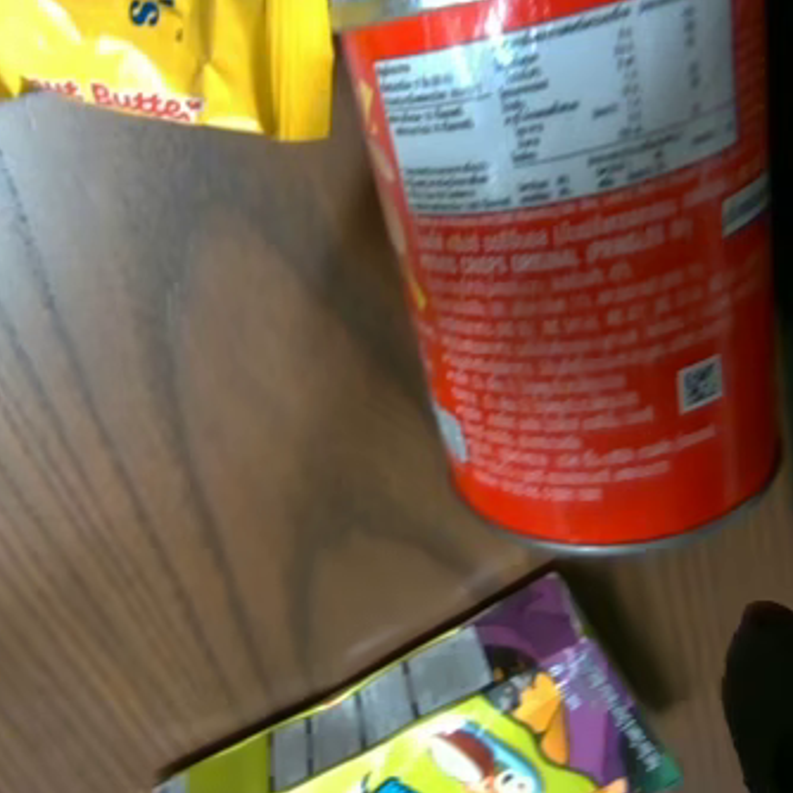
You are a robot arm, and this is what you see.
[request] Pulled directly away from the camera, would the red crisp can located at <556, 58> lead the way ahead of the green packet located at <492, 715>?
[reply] No
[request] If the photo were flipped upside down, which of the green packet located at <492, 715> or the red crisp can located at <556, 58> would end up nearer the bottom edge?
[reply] The red crisp can
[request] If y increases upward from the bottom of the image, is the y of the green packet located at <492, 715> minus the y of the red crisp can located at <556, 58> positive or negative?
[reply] Negative
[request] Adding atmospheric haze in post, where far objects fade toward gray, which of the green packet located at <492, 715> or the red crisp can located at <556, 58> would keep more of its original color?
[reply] The red crisp can
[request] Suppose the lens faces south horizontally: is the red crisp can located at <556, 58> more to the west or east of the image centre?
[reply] West
